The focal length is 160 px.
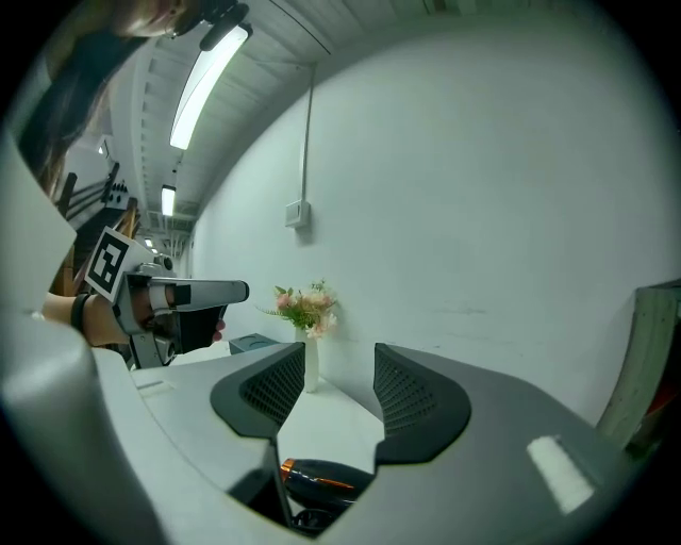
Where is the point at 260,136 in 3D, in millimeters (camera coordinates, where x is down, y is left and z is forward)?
(-1014, 632, 957)

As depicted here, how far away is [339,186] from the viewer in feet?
1.608

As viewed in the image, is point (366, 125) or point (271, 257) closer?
point (366, 125)

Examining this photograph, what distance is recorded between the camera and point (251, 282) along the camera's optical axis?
2.657ft

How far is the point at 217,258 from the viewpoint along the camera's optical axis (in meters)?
1.270

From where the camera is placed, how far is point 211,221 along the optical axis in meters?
1.560

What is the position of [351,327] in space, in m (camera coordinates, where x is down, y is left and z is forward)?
(0.171, -0.028, 0.445)

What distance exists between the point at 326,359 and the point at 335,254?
345 millimetres

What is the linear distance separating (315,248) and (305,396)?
1.525ft

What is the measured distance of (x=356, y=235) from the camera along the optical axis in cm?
44.8

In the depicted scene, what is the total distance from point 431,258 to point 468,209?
0.139m

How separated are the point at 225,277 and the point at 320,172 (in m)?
1.098

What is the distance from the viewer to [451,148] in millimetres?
298

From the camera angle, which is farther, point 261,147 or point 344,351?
point 261,147

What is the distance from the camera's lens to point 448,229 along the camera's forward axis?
0.314 metres

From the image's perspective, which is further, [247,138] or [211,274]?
[211,274]

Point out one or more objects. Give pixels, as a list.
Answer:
- hair dryer (319,477)

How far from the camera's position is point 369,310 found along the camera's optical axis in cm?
41.6
